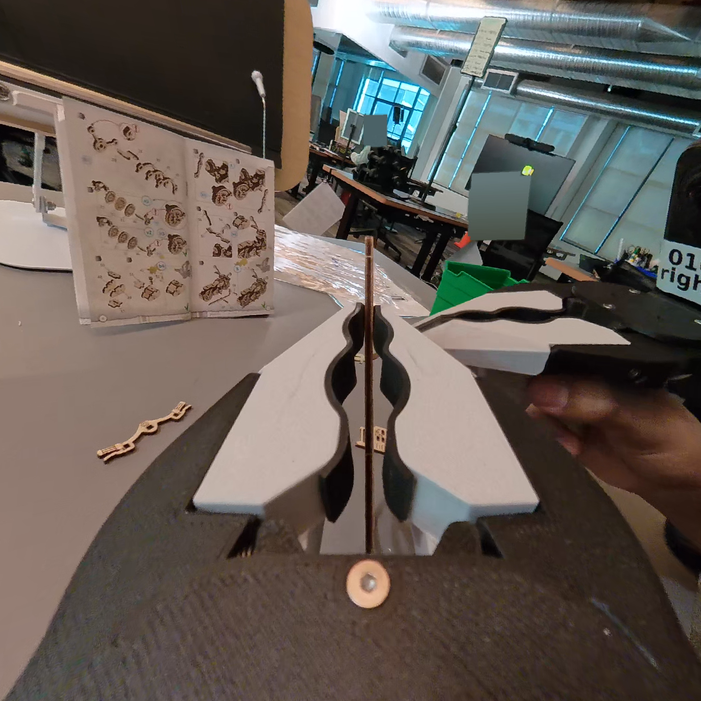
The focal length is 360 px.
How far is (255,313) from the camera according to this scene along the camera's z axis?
15.80 inches

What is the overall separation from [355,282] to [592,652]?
0.59m

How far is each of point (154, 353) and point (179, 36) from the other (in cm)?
28.4

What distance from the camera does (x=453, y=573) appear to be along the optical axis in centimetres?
5.2

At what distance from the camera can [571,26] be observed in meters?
3.70

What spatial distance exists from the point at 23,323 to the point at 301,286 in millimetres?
302

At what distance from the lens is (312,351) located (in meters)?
0.10

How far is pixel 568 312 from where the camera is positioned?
0.636 ft

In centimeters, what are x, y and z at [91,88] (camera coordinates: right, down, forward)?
(-20.6, -21.0, 29.5)

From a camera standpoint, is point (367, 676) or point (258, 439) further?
point (258, 439)

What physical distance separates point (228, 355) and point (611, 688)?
0.33 meters

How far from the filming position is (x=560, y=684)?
0.04 meters

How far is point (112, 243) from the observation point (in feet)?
0.97

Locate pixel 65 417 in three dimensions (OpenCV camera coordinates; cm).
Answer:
(-17.2, 4.0, 23.1)

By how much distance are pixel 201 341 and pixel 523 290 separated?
0.27 meters

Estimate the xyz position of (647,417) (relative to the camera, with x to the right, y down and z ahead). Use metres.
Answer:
(0.155, 0.035, 0.179)

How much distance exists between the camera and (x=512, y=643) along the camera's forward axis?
45 millimetres

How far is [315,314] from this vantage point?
46.2 centimetres

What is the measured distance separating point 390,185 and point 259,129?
7.908 feet

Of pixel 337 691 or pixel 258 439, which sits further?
pixel 258 439
